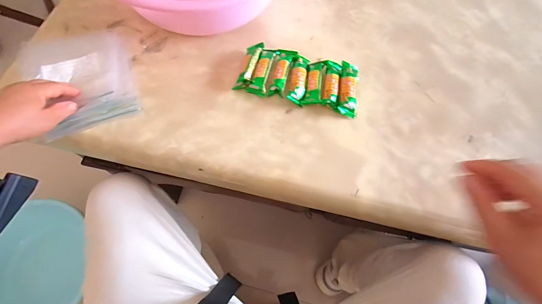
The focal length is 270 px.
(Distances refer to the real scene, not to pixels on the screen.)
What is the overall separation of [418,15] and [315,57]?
0.781ft

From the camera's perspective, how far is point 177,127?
406 millimetres

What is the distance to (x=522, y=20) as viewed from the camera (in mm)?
518

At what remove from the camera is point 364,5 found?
20.79 inches

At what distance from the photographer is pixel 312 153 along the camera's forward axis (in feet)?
1.30

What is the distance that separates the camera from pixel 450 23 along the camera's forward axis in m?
0.52

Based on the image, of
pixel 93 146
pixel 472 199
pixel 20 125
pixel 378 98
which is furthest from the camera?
pixel 378 98

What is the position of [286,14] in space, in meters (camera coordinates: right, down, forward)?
(0.028, -0.250, 0.494)

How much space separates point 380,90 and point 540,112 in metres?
0.26

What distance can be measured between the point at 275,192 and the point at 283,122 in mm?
107

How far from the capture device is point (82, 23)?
47.9cm

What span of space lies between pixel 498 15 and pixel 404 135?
0.35 m

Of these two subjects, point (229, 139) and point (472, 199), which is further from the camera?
point (229, 139)

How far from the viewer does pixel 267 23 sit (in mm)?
481

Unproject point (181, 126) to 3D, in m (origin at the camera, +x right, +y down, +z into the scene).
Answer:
(-0.135, -0.039, 0.407)

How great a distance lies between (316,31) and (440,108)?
0.25 metres

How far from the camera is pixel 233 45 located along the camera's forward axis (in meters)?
0.46

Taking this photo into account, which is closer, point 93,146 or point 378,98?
point 93,146

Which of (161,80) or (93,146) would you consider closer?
(93,146)

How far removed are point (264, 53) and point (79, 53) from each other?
30.0 centimetres

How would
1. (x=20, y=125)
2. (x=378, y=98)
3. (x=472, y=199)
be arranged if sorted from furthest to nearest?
(x=378, y=98)
(x=20, y=125)
(x=472, y=199)

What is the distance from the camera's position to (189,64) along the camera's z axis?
449 millimetres

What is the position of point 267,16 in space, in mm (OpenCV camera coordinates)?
(-7, -242, 485)
